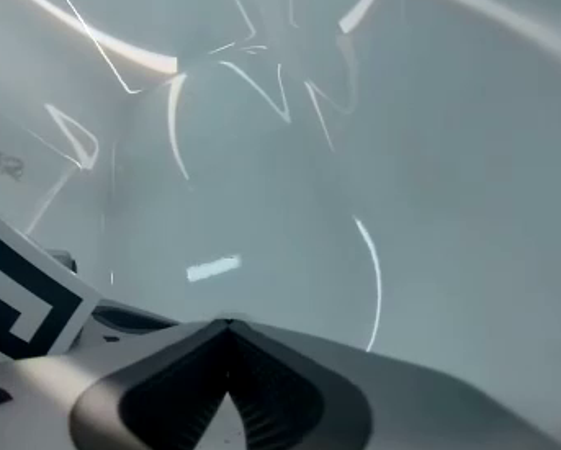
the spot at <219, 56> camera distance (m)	0.487
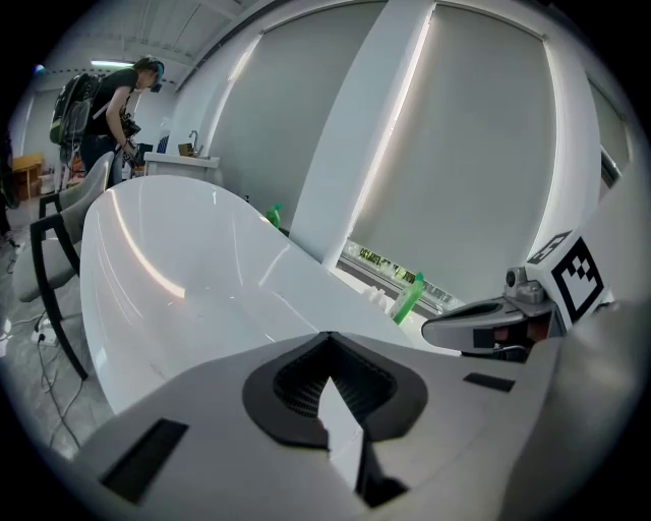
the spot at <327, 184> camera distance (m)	0.533
